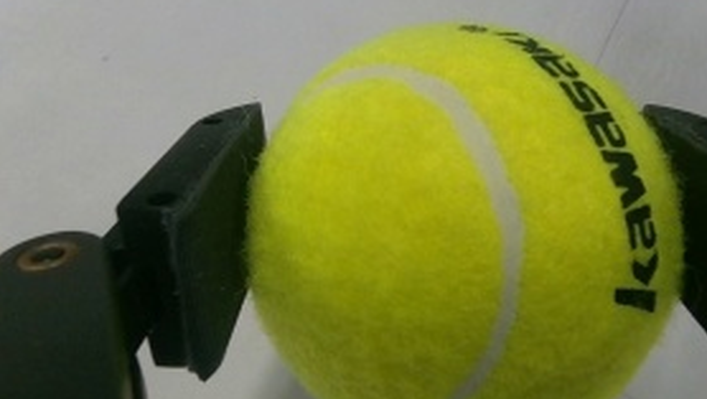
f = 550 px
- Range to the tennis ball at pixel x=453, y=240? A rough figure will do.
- It's about 7 centimetres away.
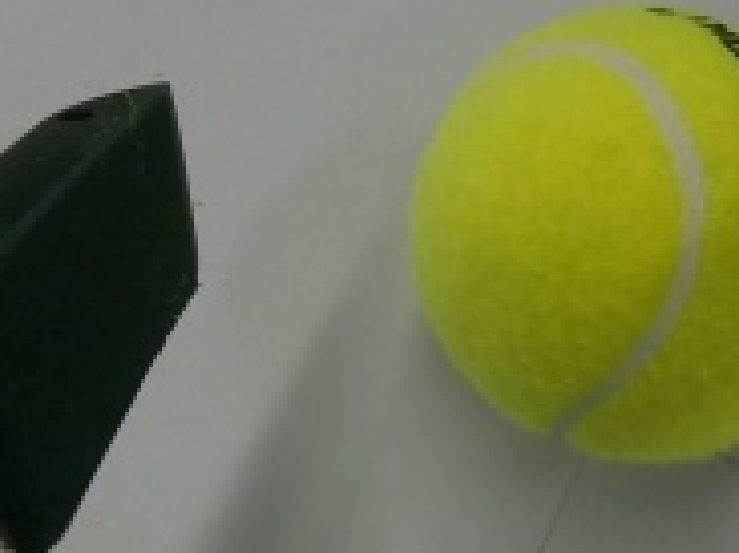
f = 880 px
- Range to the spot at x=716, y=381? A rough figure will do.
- It's about 11 centimetres away.
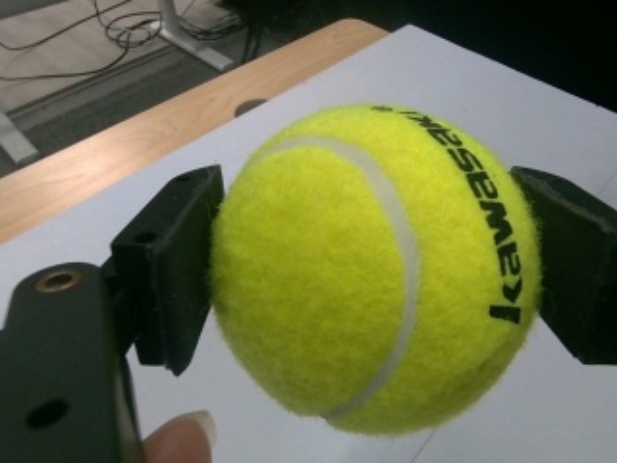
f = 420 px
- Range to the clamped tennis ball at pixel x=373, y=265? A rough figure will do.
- It's about 7 centimetres away.
